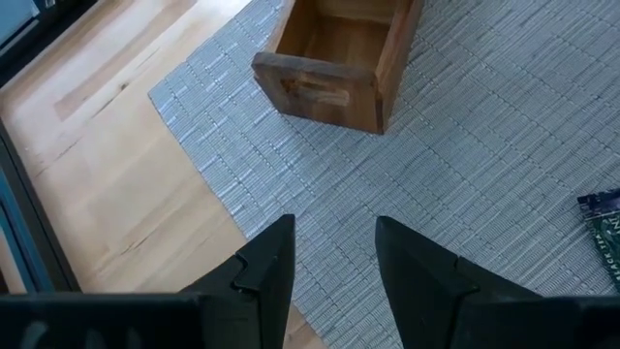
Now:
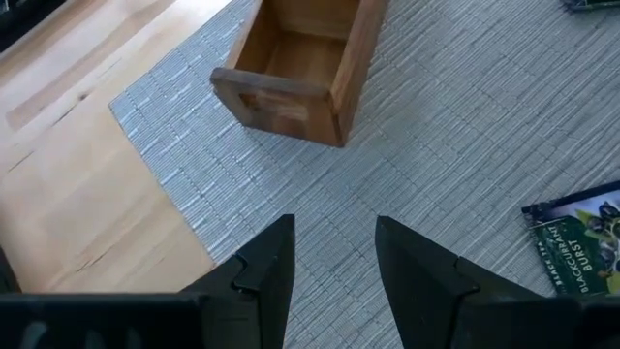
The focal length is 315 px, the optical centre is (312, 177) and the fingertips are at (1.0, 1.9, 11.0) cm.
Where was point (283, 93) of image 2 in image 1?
[327, 77]
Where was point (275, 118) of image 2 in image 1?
[314, 104]
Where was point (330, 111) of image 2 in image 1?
[375, 95]
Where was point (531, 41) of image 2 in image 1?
[590, 18]
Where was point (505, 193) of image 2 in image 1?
[558, 182]
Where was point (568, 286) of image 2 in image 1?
out of view
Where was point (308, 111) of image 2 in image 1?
[350, 97]
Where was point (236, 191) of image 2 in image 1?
[274, 178]
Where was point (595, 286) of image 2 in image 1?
out of view
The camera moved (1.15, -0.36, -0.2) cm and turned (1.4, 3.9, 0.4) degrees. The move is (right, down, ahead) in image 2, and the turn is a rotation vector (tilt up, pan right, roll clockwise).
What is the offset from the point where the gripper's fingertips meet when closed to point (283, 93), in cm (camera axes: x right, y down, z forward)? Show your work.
In image 1: (327, 77)
Lens distortion: small
With the camera's turn undone = (327, 77) rotated by (-1.4, -3.9, -0.4) degrees = (305, 85)
Shift in x = 305 - 283 = 22 px
Pixels from centre = 305 - 312 = -7 px
Depth = (focal length · move right - pixels from centre · move ahead) / shift = (315 · 1.15 - (-7) · (-0.2)) / 22 = (362.25 - 1.4) / 22 = 360.85 / 22 = 16.4 cm
Right of the camera = (x - centre x) · depth / focal length = (283 - 312) · 16.4 / 315 = -1.5 cm
Down from the camera = (y - centre y) · depth / focal length = (93 - 177) · 16.4 / 315 = -4.4 cm
Offset = (right, down, depth) - fingertips = (-1.5, -4.4, 16.4) - (1.0, 1.9, 11.0) = (-2.5, -6.3, 5.4) cm
Is that point where the fingertips would close? no
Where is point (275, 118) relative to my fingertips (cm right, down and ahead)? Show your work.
In image 1: (314, 104)
Lens distortion: small
With the camera's turn undone = (314, 104) rotated by (-1.4, -3.9, -0.4) degrees = (292, 112)
Shift in x = 292 - 275 = 17 px
Pixels from centre = 292 - 312 = -20 px
Depth = (focal length · move right - pixels from centre · move ahead) / shift = (315 · 1.15 - (-20) · (-0.2)) / 17 = (362.25 - 4) / 17 = 358.25 / 17 = 21.1 cm
Right of the camera = (x - centre x) · depth / focal length = (275 - 312) · 21.1 / 315 = -2.5 cm
Down from the camera = (y - centre y) · depth / focal length = (118 - 177) · 21.1 / 315 = -4.0 cm
Offset = (right, down, depth) - fingertips = (-2.5, -4.0, 21.1) - (1.0, 1.9, 11.0) = (-3.5, -5.9, 10.1) cm
Is that point where the fingertips would close? no
